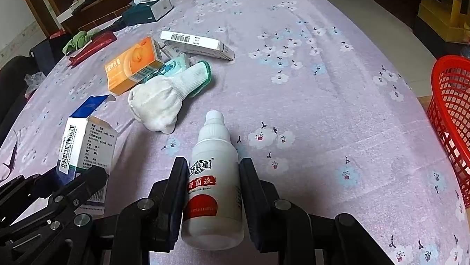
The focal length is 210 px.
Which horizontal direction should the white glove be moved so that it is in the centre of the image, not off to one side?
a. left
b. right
b.

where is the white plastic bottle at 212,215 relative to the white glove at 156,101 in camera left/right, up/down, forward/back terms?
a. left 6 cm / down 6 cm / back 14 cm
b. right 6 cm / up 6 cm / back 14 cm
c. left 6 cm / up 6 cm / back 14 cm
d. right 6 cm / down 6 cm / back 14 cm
d.

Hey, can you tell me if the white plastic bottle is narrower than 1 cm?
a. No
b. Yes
a.

